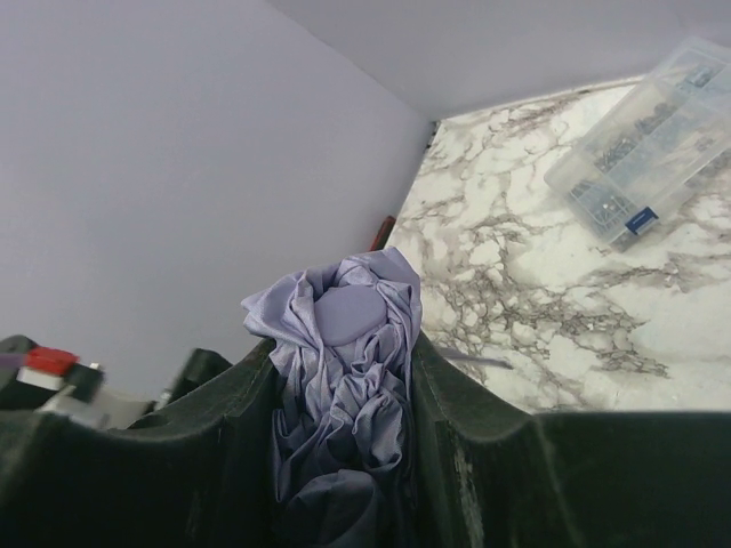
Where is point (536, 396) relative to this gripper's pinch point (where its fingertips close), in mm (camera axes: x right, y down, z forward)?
(192, 114, 346)

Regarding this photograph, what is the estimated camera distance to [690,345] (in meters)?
0.393

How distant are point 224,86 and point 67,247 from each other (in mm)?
358

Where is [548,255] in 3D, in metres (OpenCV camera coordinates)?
(0.223, -0.026, 0.554)

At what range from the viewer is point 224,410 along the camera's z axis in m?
0.080

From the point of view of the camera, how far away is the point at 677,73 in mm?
477

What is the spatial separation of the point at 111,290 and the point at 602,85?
0.791 metres

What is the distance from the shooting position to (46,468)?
0.037 meters

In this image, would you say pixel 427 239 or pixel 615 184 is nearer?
pixel 615 184

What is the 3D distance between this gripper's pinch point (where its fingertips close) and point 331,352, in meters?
0.043

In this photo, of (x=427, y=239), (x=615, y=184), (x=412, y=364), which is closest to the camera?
(x=412, y=364)

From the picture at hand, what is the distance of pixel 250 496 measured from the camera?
0.083 meters

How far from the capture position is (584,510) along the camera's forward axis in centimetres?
3.0

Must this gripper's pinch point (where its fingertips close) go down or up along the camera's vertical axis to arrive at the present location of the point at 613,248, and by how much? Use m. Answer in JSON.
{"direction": "up", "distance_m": 0.050}

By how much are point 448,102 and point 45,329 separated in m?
0.781

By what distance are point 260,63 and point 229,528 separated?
2.699ft

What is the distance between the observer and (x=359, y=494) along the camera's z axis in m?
0.090

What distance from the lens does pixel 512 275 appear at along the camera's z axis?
588 millimetres

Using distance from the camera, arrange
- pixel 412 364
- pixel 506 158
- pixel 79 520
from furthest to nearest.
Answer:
pixel 506 158 > pixel 412 364 > pixel 79 520

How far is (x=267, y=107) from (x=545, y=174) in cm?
48.9

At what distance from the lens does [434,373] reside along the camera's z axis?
0.098 meters

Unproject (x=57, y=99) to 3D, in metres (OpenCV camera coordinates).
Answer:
(-0.453, -0.257, 0.645)

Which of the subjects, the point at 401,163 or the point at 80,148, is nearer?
the point at 80,148

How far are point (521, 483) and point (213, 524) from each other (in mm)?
49

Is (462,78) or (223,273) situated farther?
(223,273)

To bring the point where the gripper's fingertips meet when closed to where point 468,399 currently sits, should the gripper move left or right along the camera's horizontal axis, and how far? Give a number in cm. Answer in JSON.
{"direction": "right", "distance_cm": 2.5}

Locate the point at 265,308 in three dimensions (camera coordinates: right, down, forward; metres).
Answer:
(-0.025, 0.008, 0.110)
